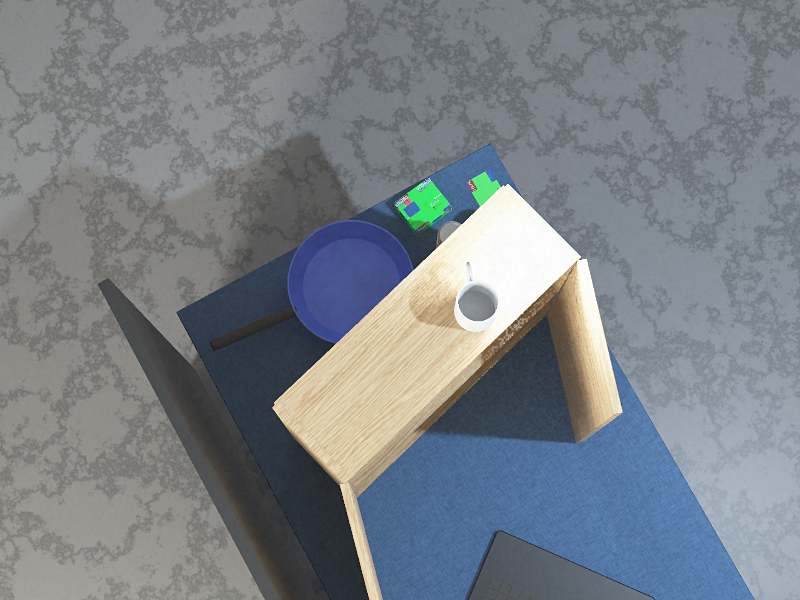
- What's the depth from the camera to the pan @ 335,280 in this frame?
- 10.4 feet
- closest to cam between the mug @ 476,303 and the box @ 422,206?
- the mug
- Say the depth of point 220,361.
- 10.3 feet
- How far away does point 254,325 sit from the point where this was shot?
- 10.1 feet
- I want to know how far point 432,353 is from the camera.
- 8.5 feet
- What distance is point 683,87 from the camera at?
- 13.1 feet
